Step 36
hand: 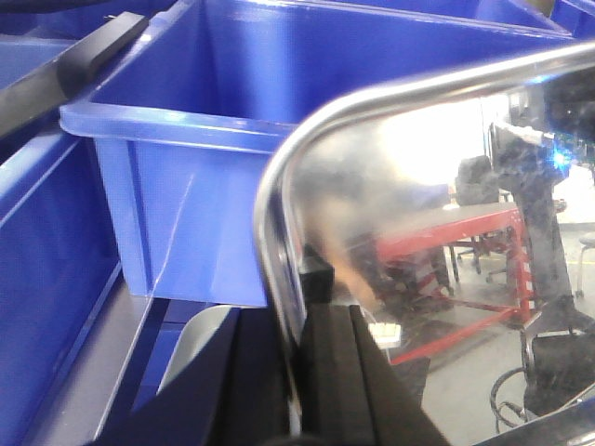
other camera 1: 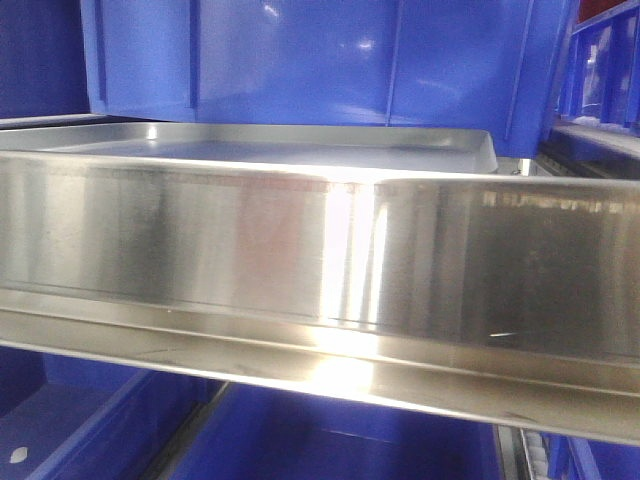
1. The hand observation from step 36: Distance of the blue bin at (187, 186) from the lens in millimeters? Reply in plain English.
Approximately 322 mm.
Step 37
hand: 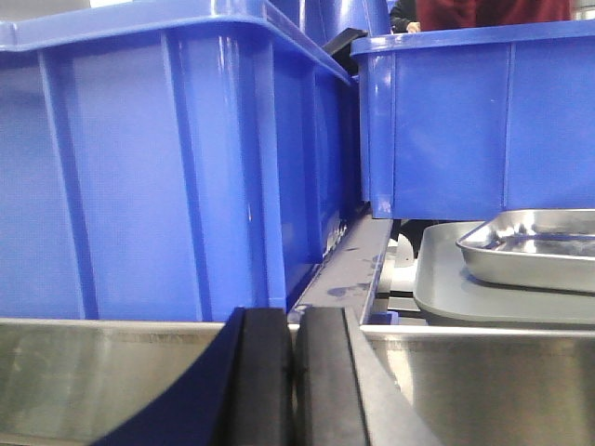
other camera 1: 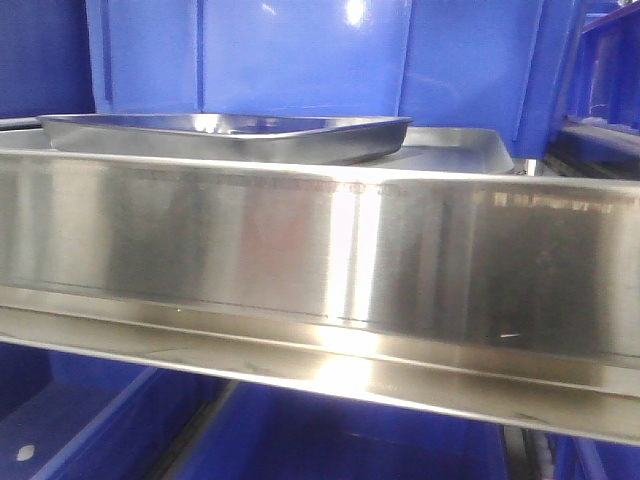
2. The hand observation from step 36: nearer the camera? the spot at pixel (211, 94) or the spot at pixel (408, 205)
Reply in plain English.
It looks like the spot at pixel (408, 205) is nearer.
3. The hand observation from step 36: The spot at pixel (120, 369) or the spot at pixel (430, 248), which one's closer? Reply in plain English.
It looks like the spot at pixel (430, 248) is nearer.
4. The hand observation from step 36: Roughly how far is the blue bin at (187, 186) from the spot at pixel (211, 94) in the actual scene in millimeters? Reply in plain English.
Around 302 mm.
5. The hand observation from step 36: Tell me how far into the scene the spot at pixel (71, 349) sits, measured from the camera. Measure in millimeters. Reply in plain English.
That's 337 mm.
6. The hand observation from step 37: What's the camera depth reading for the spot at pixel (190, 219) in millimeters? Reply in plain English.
That's 208 mm.
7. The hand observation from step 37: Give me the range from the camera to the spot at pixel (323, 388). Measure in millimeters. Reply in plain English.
About 78 mm from the camera.
